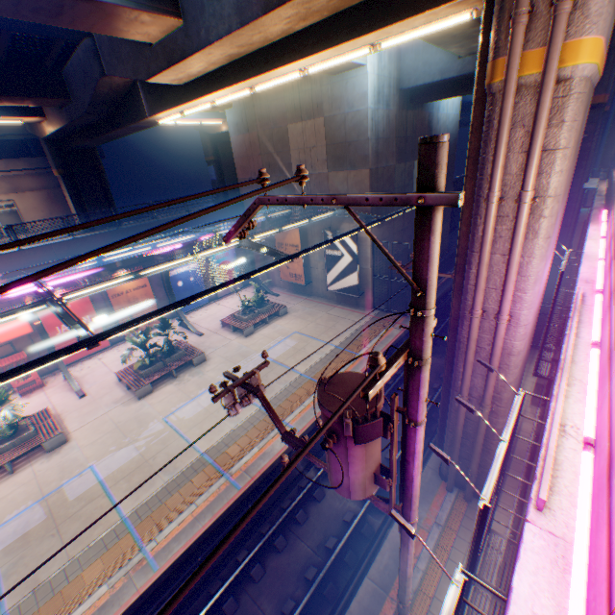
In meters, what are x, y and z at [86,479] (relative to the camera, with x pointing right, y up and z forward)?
(-8.32, -6.44, 11.55)

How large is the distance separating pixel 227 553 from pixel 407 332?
14491 millimetres

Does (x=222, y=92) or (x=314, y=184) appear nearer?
(x=222, y=92)

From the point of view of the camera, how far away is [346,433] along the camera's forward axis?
3.67 meters

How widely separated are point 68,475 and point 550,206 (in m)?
17.1

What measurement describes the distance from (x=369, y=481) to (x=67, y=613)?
31.9ft

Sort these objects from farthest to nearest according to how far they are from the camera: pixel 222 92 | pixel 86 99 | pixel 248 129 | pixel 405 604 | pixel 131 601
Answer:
pixel 248 129, pixel 86 99, pixel 222 92, pixel 131 601, pixel 405 604

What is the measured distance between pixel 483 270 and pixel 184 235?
44.7 feet

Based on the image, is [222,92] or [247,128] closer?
[222,92]

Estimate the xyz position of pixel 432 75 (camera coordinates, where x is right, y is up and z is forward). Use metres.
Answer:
(6.94, 12.84, 17.02)

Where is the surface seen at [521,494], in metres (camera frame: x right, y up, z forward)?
(6.50, -5.68, 9.34)

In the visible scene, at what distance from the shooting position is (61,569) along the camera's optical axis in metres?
8.93

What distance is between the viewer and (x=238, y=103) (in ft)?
72.3

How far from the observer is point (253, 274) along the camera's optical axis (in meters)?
10.7

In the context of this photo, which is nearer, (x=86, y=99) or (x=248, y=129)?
(x=86, y=99)

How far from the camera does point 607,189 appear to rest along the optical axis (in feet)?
60.1

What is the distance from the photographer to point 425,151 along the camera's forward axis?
7.32ft

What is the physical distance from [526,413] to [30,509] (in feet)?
60.9

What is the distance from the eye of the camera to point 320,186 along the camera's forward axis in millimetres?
20328

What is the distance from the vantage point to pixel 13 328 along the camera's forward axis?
53.5ft

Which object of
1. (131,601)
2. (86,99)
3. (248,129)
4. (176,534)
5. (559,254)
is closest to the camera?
(131,601)

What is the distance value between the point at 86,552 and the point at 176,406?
5.97 metres

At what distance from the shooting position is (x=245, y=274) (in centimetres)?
1048
